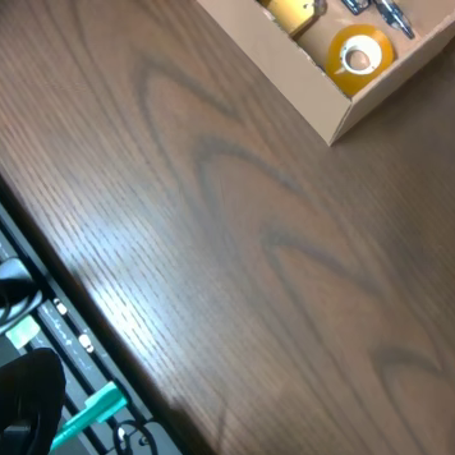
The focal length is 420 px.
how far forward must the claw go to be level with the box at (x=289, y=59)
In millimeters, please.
around 243 mm

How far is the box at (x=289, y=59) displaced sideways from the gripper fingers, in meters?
0.022 m to the right

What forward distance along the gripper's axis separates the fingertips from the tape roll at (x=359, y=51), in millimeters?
around 317 mm

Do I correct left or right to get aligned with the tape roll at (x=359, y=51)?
right

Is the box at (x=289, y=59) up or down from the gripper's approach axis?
up

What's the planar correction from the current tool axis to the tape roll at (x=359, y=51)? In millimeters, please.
88 mm to the right, 62 mm up

